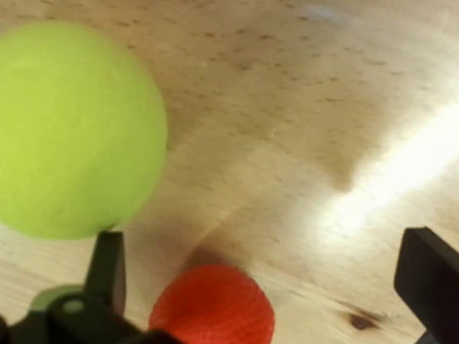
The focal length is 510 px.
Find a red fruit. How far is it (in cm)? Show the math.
Location: (217, 310)
Endpoints: (169, 283), (271, 341)
Size in the image = √((271 - 169)² + (341 - 283)²) = 117 px
Real size ≈ 4.1 cm
Distance from the camera = focal length · real size / size in the image = 510 · 4.1 / 117 = 17.9 cm
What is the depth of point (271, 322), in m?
0.179
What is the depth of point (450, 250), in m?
0.139
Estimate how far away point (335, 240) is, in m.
0.194
